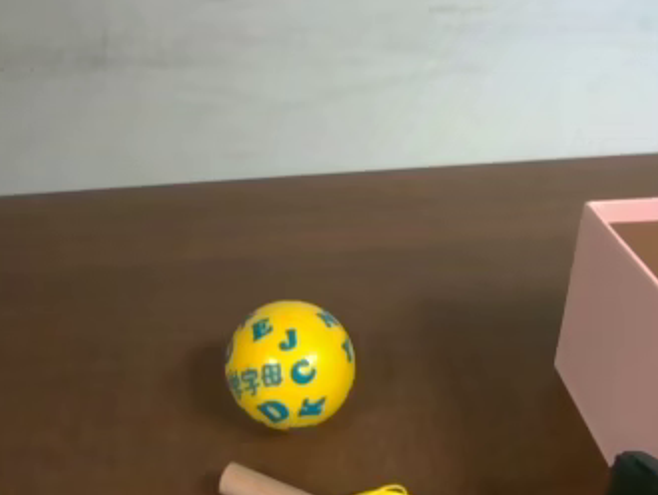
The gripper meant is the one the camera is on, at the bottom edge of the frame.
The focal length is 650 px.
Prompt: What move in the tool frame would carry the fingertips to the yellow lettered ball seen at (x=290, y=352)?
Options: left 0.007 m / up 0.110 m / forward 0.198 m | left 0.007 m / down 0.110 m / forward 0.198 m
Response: left 0.007 m / down 0.110 m / forward 0.198 m

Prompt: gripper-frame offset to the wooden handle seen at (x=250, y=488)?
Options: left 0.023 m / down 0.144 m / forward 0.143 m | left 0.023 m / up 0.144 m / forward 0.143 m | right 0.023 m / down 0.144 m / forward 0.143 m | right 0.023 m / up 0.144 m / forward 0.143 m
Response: left 0.023 m / down 0.144 m / forward 0.143 m

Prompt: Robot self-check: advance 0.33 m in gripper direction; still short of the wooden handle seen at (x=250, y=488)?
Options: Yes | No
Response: No

